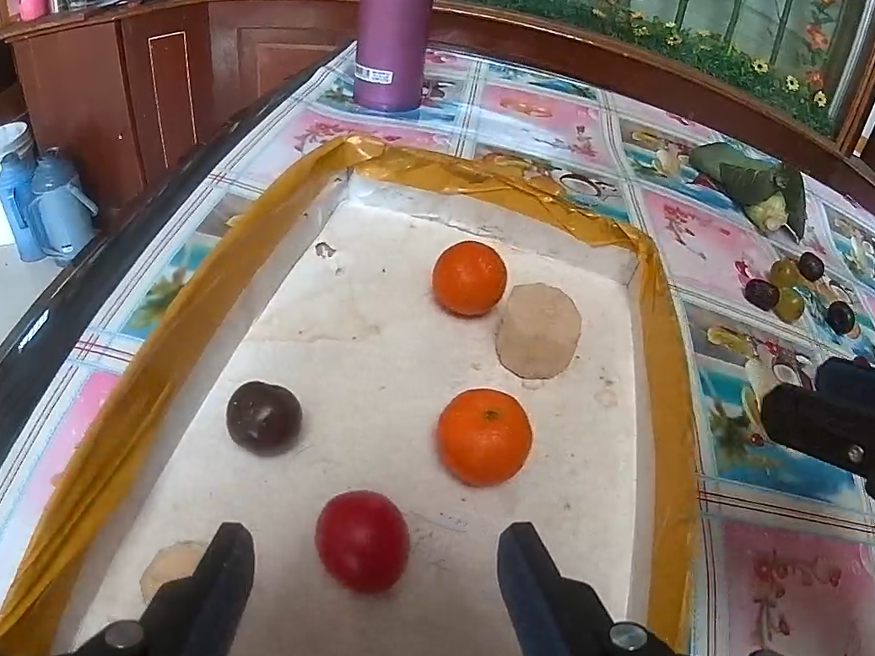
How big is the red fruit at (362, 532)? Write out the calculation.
Physical span ≈ 3.1 cm
Opposite edges: (362, 491), (362, 593)
Span in the image = 593 - 491 = 102 px
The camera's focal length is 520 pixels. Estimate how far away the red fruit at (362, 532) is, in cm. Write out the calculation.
Depth = focal length * physical span / span in the image = 520 * 3.1 / 102 = 15.8 cm
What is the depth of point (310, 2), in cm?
99.1
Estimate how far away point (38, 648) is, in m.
0.117
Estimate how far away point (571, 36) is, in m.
0.920
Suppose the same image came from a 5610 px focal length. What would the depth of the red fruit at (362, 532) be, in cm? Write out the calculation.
Depth = focal length * physical span / span in the image = 5610 * 3.1 / 102 = 170.5 cm
